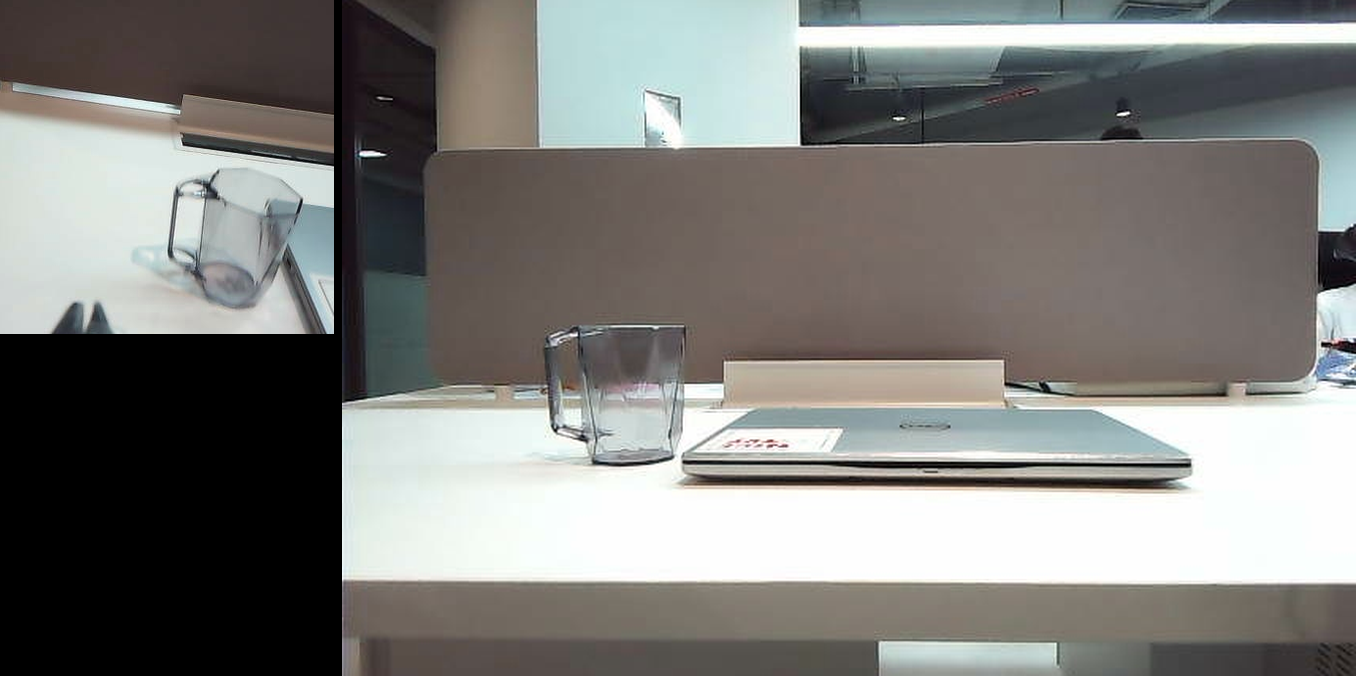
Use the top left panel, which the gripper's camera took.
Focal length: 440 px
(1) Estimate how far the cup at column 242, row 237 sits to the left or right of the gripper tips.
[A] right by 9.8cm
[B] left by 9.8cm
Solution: A
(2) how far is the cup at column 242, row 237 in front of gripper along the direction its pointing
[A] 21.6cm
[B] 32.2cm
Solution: A
